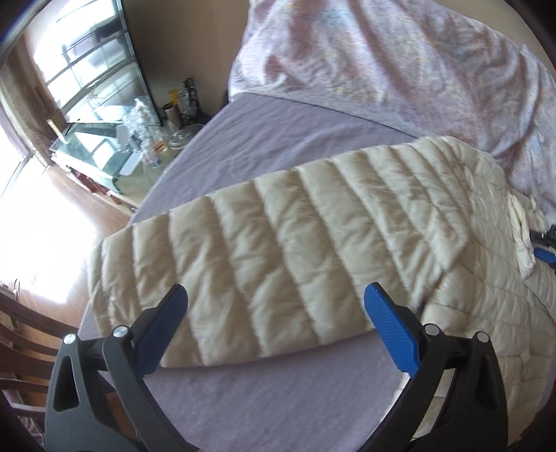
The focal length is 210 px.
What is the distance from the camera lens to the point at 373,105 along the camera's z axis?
0.937 feet

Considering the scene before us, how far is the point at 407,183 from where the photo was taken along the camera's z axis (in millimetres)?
195

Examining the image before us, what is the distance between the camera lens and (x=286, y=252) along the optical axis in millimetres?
175

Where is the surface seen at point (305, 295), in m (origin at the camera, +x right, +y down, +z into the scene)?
(0.022, 0.053, 0.161)

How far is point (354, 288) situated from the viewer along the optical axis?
6.39 inches

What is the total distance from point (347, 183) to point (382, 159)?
0.061 m

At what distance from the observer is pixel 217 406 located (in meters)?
0.130

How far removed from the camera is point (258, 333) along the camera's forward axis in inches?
5.86

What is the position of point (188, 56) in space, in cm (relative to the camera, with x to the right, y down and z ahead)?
(-29.5, -56.8, 49.5)

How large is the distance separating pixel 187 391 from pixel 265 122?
1.090ft

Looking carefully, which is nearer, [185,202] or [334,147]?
[185,202]

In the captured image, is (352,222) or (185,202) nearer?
(352,222)

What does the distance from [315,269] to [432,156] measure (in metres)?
0.218

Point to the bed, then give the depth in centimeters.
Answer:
(243, 399), 13.5 centimeters

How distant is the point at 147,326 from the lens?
2.60 inches

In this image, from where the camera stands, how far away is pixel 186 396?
0.132 m

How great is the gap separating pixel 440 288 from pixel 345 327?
3.87 inches
